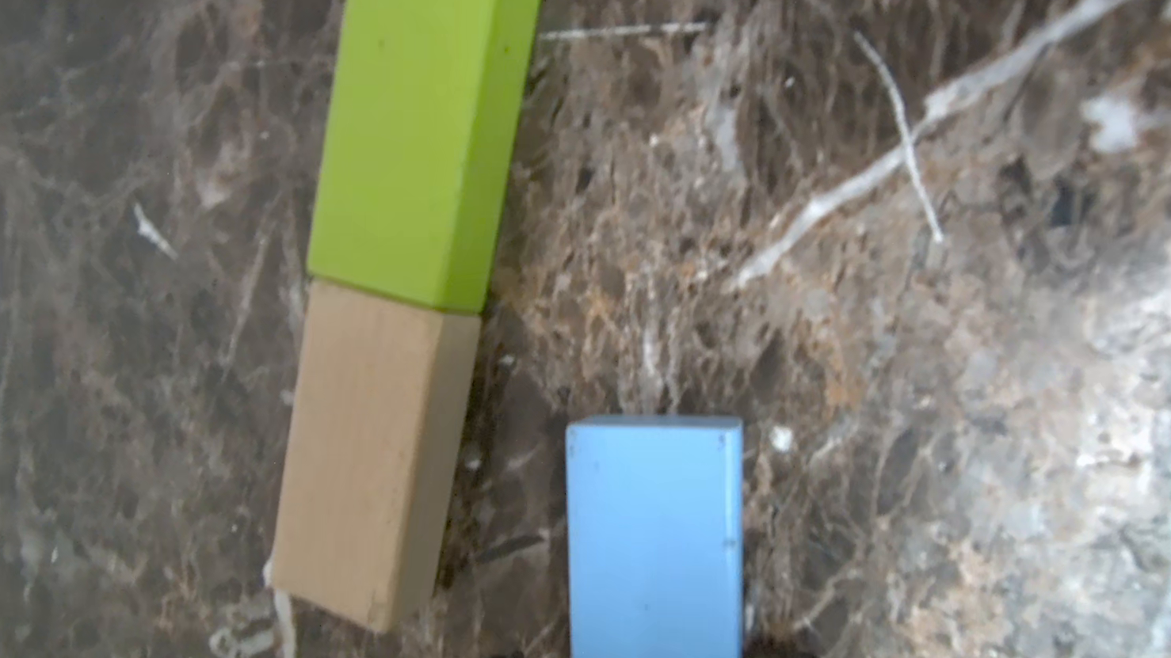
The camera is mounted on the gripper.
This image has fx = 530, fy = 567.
The overall length of the bare wood block seen at [384, 364] works out to 58 millimeters.
From the image, the width of the bare wood block seen at [384, 364] is estimated at 32 millimeters.
